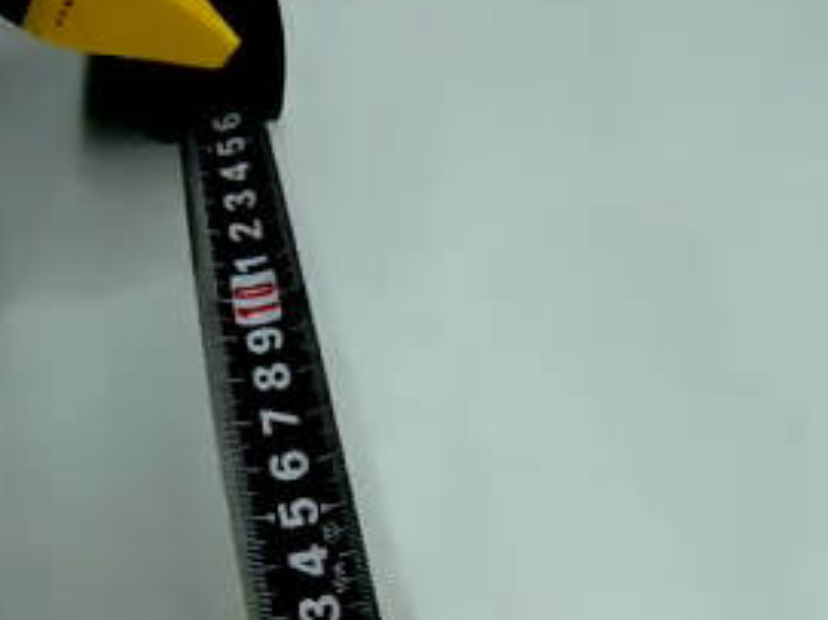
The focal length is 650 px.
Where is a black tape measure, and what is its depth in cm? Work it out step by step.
Position in the image: (300, 548)
Edge pixels: (224, 455), (334, 430)
Size in pixels = √((334 - 224)² + (455 - 430)²) = 113 px
Physical size ≈ 2.2 cm
Depth = focal length · physical size / size in pixels = 650 · 2.2 / 113 = 12.7 cm
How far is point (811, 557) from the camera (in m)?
0.129
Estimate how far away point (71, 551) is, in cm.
14.2
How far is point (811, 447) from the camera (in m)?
0.138
